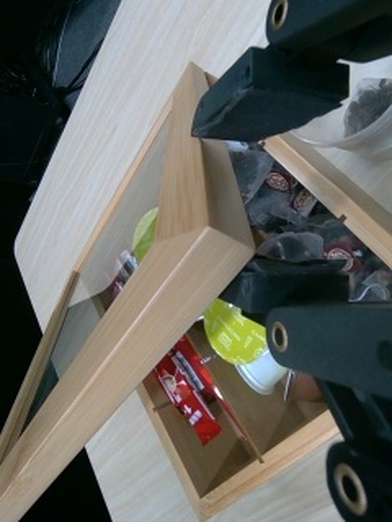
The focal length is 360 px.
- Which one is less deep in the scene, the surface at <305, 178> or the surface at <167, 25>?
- the surface at <305, 178>
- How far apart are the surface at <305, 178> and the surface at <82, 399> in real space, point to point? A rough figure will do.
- 161 mm
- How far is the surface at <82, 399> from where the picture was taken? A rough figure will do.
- 101 mm
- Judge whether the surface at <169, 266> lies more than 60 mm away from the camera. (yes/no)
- yes
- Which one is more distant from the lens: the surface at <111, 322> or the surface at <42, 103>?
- the surface at <42, 103>
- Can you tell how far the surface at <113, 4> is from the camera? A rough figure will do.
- 1479 mm
